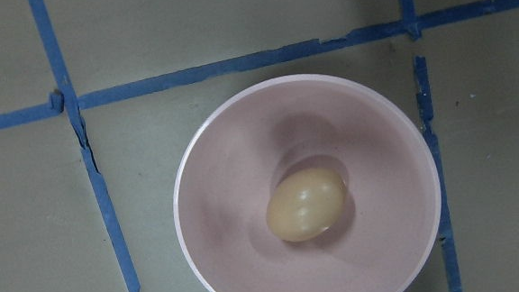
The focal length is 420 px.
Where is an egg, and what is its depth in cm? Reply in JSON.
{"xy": [307, 203], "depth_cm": 25.5}
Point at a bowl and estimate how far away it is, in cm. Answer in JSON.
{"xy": [286, 124], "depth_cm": 26.4}
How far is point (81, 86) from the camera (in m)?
0.270
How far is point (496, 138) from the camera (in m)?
0.284
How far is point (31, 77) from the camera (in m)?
0.268
